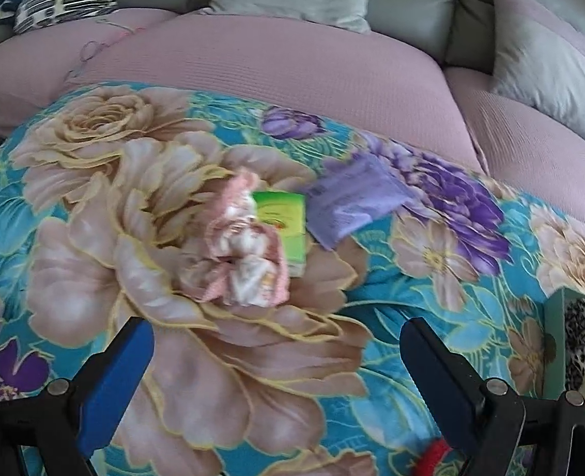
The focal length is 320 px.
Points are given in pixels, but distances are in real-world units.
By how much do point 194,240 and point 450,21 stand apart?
90.9 centimetres

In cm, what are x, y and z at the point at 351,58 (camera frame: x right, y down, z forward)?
(10.7, -31.3, 48.6)

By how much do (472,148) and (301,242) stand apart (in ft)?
1.25

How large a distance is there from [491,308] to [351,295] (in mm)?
126

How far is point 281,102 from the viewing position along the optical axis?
14.58 inches

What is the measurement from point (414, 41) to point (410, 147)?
1.917 feet

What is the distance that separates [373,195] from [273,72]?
27.8 centimetres

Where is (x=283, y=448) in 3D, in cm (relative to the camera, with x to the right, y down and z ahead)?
(-0.3, 12.0, 15.3)

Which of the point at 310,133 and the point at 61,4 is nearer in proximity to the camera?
the point at 310,133

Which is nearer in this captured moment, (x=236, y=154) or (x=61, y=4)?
(x=236, y=154)

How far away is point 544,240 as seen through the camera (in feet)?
0.92

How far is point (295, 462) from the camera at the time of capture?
0.15 m

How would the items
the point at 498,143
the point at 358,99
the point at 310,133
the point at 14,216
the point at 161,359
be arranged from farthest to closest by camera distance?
the point at 498,143, the point at 358,99, the point at 310,133, the point at 14,216, the point at 161,359

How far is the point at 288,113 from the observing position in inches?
13.93

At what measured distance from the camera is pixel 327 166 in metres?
0.29

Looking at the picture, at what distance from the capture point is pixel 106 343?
0.564 ft

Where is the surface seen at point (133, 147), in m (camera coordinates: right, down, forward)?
(-0.156, -0.089, 0.275)

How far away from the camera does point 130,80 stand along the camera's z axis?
0.38m

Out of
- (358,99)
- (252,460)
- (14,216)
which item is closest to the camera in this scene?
(252,460)

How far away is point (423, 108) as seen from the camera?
0.42 meters

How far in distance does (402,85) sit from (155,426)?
0.54m

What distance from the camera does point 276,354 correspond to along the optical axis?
0.18m

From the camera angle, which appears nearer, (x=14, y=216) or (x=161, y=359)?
(x=161, y=359)
